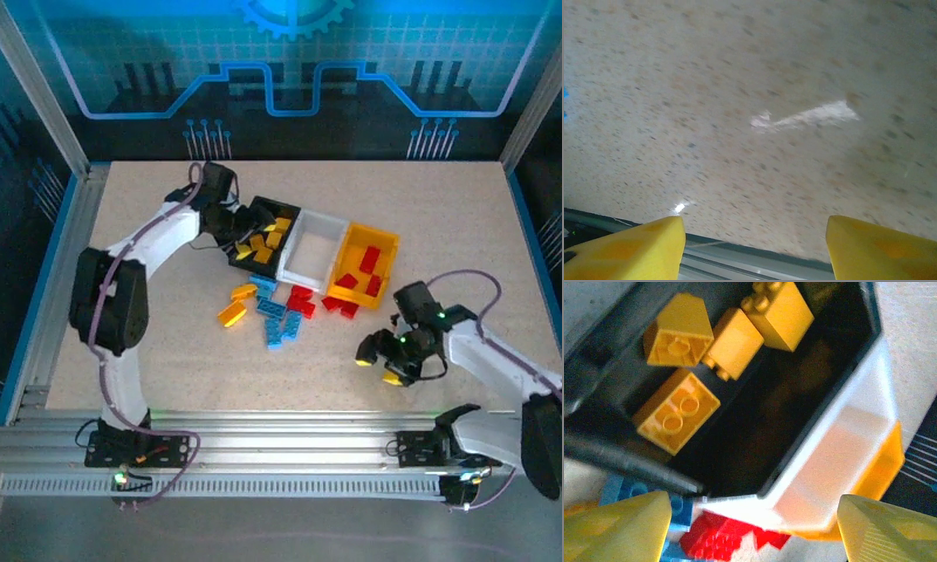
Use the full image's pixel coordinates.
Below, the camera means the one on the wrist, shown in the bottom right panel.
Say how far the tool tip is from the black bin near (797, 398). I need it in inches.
3.8
